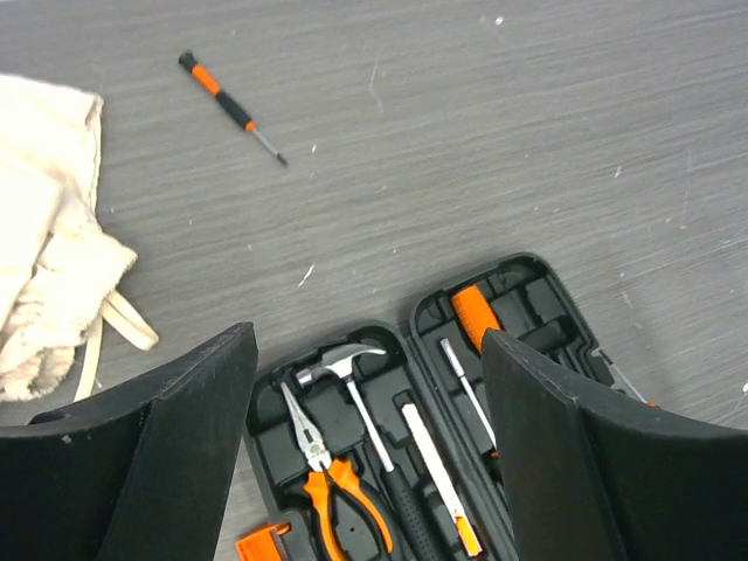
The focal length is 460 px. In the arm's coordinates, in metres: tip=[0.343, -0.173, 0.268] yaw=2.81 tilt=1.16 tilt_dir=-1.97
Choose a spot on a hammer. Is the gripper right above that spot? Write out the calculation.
Hammer: pixel (336, 362)
Going straight down, the gripper lands at: (325, 380)
Offset right in the image ≈ 0.008 m
Offset up in the image ≈ 0.013 m
Image right, in the arm's axes = (cos(yaw), sin(yaw)) = (cos(2.81), sin(2.81)) = (-0.946, 0.326)
Image up, in the arm's axes = (-sin(yaw), cos(yaw)) = (-0.326, -0.946)
Move = offset right * image right + offset up * image up = 0.008 * (-0.946, 0.326) + 0.013 * (-0.326, -0.946) = (-0.012, -0.010) m
New position = tip + move = (0.343, -0.173) + (-0.012, -0.010) = (0.331, -0.183) m
Distance to move = sqrt((-0.012)^2 + (-0.010)^2) = 0.016 m
Lined up (within 0.02 m)? 0.016 < 0.02, so yes
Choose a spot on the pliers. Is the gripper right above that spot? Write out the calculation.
Pliers: pixel (310, 441)
Going straight down, the gripper lands at: (325, 380)
Offset right in the image ≈ -0.010 m
Offset up in the image ≈ -0.047 m
Image right, in the arm's axes = (cos(yaw), sin(yaw)) = (cos(2.81), sin(2.81)) = (-0.946, 0.326)
Image up, in the arm's axes = (-sin(yaw), cos(yaw)) = (-0.326, -0.946)
Move = offset right * image right + offset up * image up = -0.010 * (-0.946, 0.326) + (-0.047) * (-0.326, -0.946) = (0.025, 0.041) m
New position = tip + move = (0.343, -0.173) + (0.025, 0.041) = (0.368, -0.132) m
Distance to move = sqrt(0.025^2 + 0.041^2) = 0.048 m
Lined up (within 0.02 m)? 0.048 >= 0.02, so no
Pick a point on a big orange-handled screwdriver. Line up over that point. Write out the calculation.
Big orange-handled screwdriver: pixel (188, 61)
Going straight down, the gripper lands at: (325, 380)
Offset right in the image ≈ -0.138 m
Offset up in the image ≈ 0.291 m
Image right, in the arm's axes = (cos(yaw), sin(yaw)) = (cos(2.81), sin(2.81)) = (-0.946, 0.326)
Image up, in the arm's axes = (-sin(yaw), cos(yaw)) = (-0.326, -0.946)
Move = offset right * image right + offset up * image up = -0.138 * (-0.946, 0.326) + 0.291 * (-0.326, -0.946) = (0.036, -0.320) m
New position = tip + move = (0.343, -0.173) + (0.036, -0.320) = (0.379, -0.493) m
Distance to move = sqrt(0.036^2 + (-0.320)^2) = 0.322 m
Lined up before moving (within 0.02 m)? 0.322 >= 0.02, so no
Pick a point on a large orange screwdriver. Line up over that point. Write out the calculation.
Large orange screwdriver: pixel (473, 310)
Going straight down, the gripper lands at: (325, 380)
Offset right in the image ≈ 0.123 m
Offset up in the image ≈ 0.059 m
Image right, in the arm's axes = (cos(yaw), sin(yaw)) = (cos(2.81), sin(2.81)) = (-0.946, 0.326)
Image up, in the arm's axes = (-sin(yaw), cos(yaw)) = (-0.326, -0.946)
Move = offset right * image right + offset up * image up = 0.123 * (-0.946, 0.326) + 0.059 * (-0.326, -0.946) = (-0.136, -0.016) m
New position = tip + move = (0.343, -0.173) + (-0.136, -0.016) = (0.207, -0.189) m
Distance to move = sqrt((-0.136)^2 + (-0.016)^2) = 0.137 m
Lined up before moving (within 0.02 m)? 0.137 >= 0.02, so no
